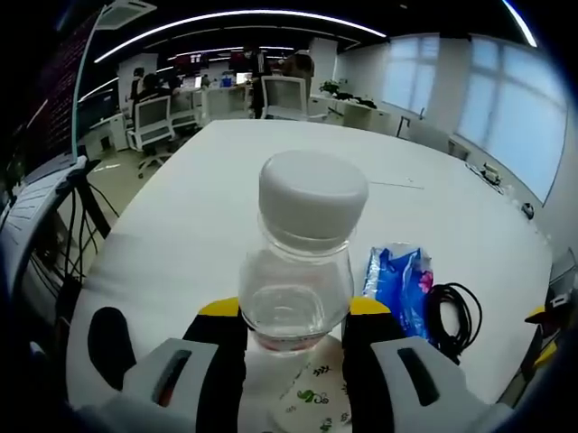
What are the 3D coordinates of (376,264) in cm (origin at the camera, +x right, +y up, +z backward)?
(9.5, -5.8, -20.4)

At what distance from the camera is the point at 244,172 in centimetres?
40.4

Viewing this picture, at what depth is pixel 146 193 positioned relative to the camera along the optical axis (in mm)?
312

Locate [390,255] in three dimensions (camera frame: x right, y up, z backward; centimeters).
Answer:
(11.7, -5.0, -21.0)

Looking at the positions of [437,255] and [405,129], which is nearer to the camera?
[437,255]

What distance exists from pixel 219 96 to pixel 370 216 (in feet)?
8.365

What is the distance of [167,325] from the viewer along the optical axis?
144 millimetres

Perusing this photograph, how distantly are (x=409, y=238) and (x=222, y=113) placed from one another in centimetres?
252.6

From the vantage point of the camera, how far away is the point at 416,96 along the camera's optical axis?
236.1cm

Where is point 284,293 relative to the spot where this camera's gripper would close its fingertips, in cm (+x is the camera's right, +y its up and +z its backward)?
(-0.1, 2.0, 5.6)

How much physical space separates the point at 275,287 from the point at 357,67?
20.095 ft

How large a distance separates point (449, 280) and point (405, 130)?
3128 millimetres

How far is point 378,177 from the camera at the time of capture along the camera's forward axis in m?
0.464

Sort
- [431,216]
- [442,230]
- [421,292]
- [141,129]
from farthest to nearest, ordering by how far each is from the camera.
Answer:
[141,129] → [431,216] → [442,230] → [421,292]

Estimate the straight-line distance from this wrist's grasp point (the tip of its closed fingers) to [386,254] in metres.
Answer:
0.143

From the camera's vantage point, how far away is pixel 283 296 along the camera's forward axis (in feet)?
0.225

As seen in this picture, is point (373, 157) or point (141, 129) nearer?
point (373, 157)

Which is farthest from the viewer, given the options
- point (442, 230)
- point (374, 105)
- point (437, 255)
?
point (374, 105)

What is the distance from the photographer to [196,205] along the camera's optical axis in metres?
0.302

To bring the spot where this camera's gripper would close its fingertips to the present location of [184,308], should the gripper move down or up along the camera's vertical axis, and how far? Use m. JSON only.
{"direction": "down", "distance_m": 0.052}

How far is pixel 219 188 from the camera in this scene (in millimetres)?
348

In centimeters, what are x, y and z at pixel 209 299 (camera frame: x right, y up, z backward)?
(-9.3, -9.3, -18.0)

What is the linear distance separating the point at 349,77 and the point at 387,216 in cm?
607.1

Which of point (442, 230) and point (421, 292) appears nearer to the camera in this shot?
point (421, 292)

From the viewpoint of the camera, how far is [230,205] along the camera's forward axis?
31.1cm

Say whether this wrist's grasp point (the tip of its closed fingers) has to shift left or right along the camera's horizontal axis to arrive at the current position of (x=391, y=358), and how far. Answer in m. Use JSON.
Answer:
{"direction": "right", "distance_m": 0.036}

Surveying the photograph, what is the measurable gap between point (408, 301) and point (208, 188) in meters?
0.369
